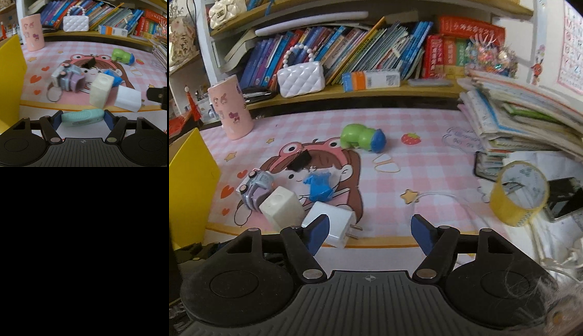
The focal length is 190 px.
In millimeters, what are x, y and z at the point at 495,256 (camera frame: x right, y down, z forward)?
(50, 33, 59)

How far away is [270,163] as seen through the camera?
33.1 centimetres

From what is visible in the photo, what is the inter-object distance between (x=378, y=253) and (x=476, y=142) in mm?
286

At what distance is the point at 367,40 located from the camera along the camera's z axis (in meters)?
0.421

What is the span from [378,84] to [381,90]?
2.0 cm

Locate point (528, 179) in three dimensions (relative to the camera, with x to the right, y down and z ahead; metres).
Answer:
(0.240, 0.011, 0.218)

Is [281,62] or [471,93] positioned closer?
[471,93]

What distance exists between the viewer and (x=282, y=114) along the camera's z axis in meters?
0.519

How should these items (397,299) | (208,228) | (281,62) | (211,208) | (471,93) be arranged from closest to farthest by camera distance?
(397,299)
(208,228)
(211,208)
(471,93)
(281,62)

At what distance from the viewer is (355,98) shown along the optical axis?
0.499 meters

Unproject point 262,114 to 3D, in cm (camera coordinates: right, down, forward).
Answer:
(-33.2, -18.0, 52.0)

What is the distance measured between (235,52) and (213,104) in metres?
0.194

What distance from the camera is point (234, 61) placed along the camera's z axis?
40.9cm

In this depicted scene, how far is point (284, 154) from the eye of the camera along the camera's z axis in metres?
0.348

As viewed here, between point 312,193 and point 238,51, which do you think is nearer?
point 312,193

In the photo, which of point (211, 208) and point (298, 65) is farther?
point (298, 65)

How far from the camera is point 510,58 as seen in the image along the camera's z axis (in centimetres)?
35.7

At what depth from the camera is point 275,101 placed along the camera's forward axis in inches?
18.93

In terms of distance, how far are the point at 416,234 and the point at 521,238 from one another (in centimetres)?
18.6

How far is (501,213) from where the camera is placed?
0.669ft

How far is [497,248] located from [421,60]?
20.63 inches

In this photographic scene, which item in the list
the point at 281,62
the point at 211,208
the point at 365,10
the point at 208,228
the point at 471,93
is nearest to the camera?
the point at 208,228

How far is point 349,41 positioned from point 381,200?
42.4 centimetres
